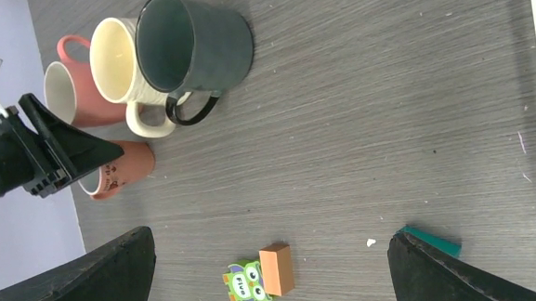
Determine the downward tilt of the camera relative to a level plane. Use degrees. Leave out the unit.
51
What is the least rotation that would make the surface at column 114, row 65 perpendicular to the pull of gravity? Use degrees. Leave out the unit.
53
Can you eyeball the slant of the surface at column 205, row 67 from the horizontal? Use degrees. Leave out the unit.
89
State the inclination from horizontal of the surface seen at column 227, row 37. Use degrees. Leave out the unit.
86
